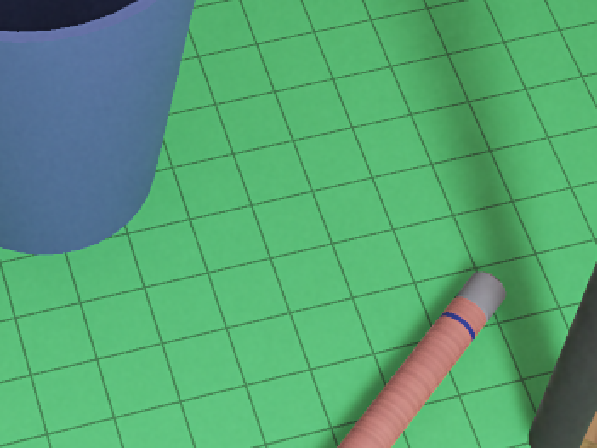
1. From the camera, how far is the point at 22,116, in cm? Tell me briefly.
The depth of the point at 22,116 is 45.5cm.
2. From the camera, how far is the marker near 385,419, in cm? Tell me briefly.
The depth of the marker near 385,419 is 49.4cm.
3. From the camera, how far is the point at 512,225, in cm? Tell me briefly.
The depth of the point at 512,225 is 54.3cm.
4. From the camera, how far is the point at 454,155, in cm? Tell me briefly.
The depth of the point at 454,155 is 55.4cm.
